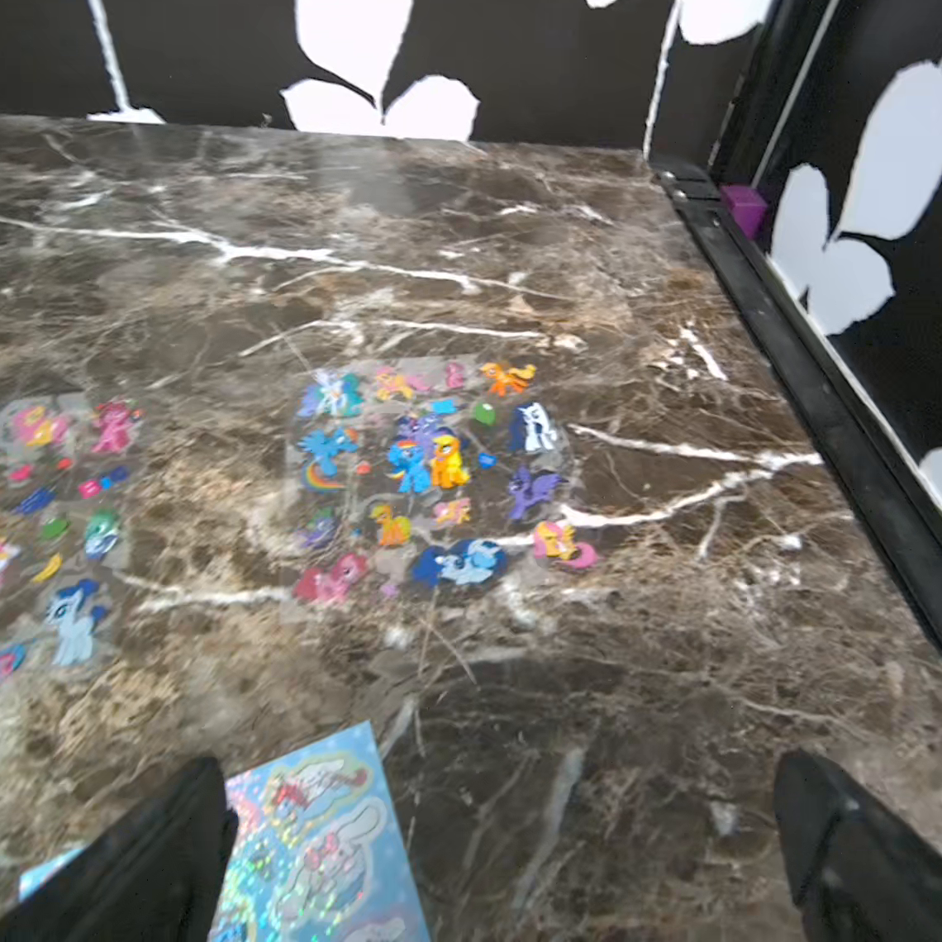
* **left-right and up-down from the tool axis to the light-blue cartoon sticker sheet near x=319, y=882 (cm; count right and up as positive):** (-4.7, -6.6)
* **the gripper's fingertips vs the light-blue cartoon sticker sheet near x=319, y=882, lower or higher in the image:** higher
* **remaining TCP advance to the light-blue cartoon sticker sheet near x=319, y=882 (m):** 0.019
